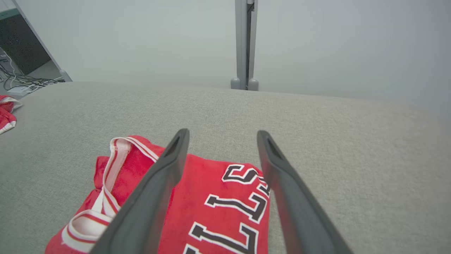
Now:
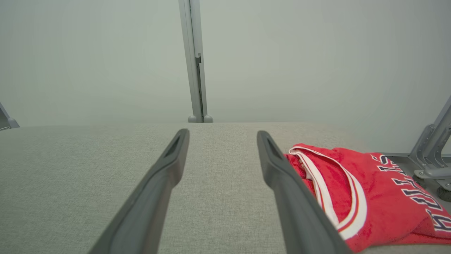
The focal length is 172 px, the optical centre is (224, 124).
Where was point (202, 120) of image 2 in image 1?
[246, 83]
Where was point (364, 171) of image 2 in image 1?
out of view
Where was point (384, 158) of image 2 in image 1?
out of view
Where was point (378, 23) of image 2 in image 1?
out of view
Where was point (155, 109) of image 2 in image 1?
[196, 67]
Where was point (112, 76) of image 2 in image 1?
[151, 27]
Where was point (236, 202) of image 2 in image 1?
hidden
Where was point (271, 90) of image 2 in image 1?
[341, 51]
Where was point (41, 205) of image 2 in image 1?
[83, 178]
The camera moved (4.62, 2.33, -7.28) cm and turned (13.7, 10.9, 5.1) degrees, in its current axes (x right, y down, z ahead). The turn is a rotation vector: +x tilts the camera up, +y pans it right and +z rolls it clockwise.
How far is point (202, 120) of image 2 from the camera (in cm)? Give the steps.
Match in image 1: (246, 83)
Lens distortion: small
Corrected for the turn = (246, 83) rotated by (-13.7, -10.9, -5.1) degrees = (211, 125)
Shift in x = 211 - 202 = 9 px, too small to triangulate
Depth by eye: about 78.2 cm
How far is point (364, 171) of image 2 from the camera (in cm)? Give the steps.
Match in image 1: out of view, so can't triangulate
Depth by eye: about 26.2 cm
